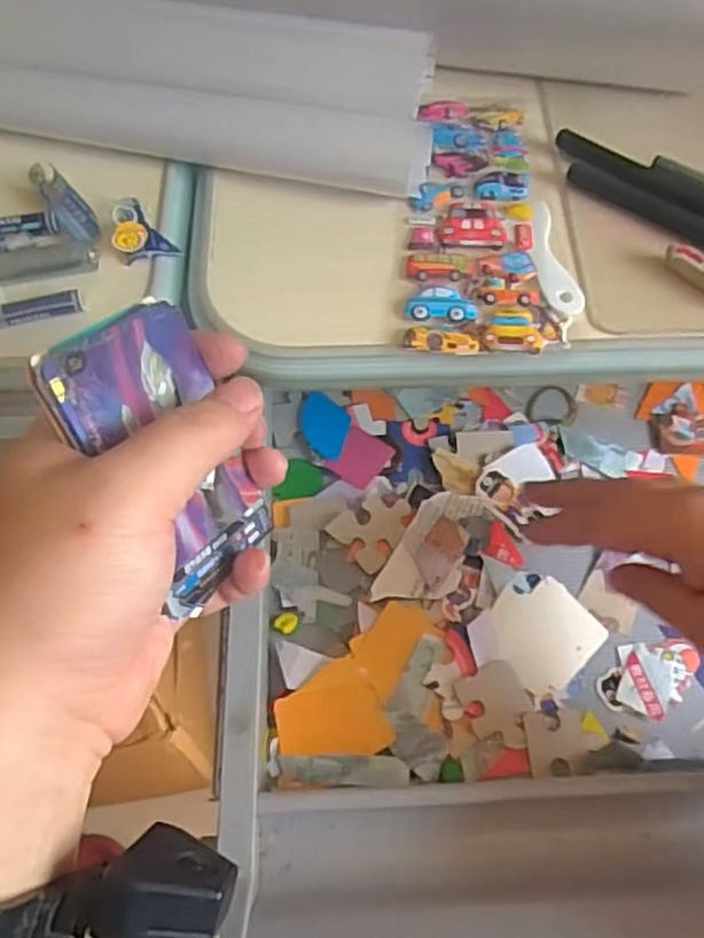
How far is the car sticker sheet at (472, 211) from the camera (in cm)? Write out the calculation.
Opposite edges: (481, 107), (481, 352)
Physical size parallel to the image plane ≈ 11.0 cm
Size in the image = 352 - 107 = 245 px
Focal length ≈ 730 px
Distance from the camera = focal length × physical size / size in the image = 730 × 11.0 / 245 = 32.8 cm
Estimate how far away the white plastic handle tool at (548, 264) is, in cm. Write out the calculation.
Opposite edges: (533, 207), (577, 317)
Physical size parallel to the image plane ≈ 5.1 cm
Size in the image = √((577 - 533)² + (317 - 207)²) = 118 px
Distance from the camera = focal length × physical size / size in the image = 730 × 5.1 / 118 = 31.6 cm
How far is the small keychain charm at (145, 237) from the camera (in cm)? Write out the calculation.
Opposite edges: (122, 200), (173, 258)
Physical size parallel to the image plane ≈ 3.4 cm
Size in the image = √((173 - 122)² + (258 - 200)²) = 77 px
Distance from the camera = focal length × physical size / size in the image = 730 × 3.4 / 77 = 32.2 cm
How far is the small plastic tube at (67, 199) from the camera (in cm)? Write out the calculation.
Opposite edges: (37, 163), (92, 244)
Physical size parallel to the image plane ≈ 4.4 cm
Size in the image = √((92 - 37)² + (244 - 163)²) = 98 px
Distance from the camera = focal length × physical size / size in the image = 730 × 4.4 / 98 = 32.8 cm
